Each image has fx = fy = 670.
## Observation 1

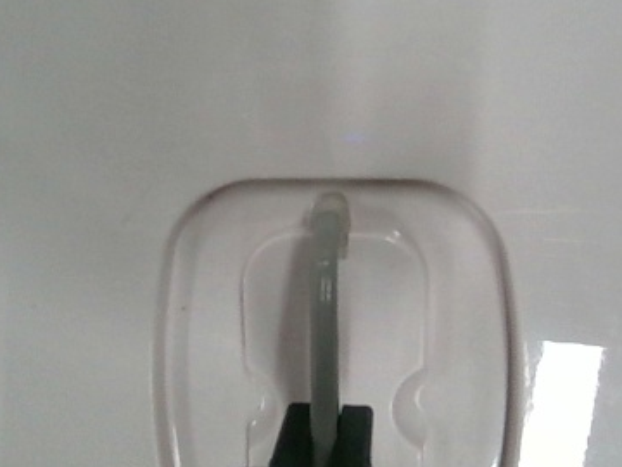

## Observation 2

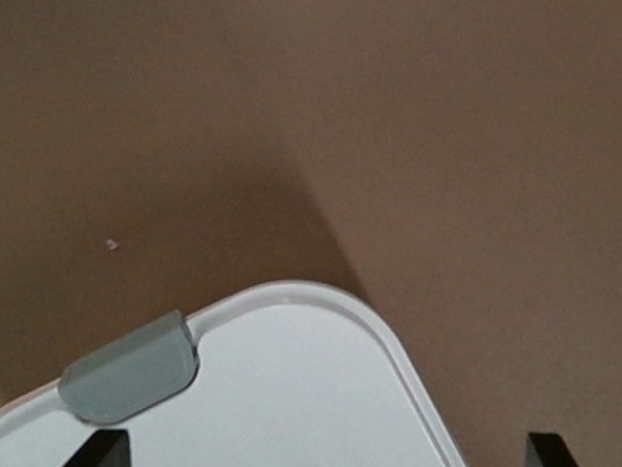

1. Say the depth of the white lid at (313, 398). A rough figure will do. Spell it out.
Thirty-two centimetres.
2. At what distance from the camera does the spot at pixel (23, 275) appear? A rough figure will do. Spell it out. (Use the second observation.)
Forty-eight centimetres.
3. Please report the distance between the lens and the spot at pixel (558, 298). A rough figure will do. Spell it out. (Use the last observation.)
Forty-six centimetres.
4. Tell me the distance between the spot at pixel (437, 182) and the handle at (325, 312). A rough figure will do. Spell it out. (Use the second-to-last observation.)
Four centimetres.
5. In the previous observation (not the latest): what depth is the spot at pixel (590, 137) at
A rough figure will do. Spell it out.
Sixteen centimetres.
